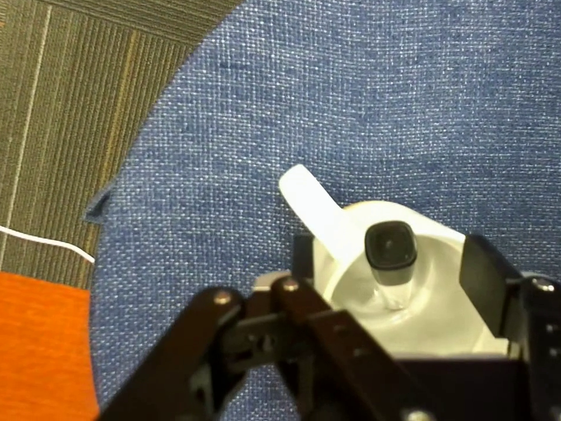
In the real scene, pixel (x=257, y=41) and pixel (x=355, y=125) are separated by 8.1 centimeters, point to point.
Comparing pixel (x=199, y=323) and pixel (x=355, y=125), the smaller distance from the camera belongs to pixel (x=199, y=323).
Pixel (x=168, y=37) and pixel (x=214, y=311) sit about 94.0 centimeters from each other.
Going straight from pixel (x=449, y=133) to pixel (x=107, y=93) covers 84.1 centimeters.
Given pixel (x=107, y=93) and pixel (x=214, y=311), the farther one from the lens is pixel (x=107, y=93).
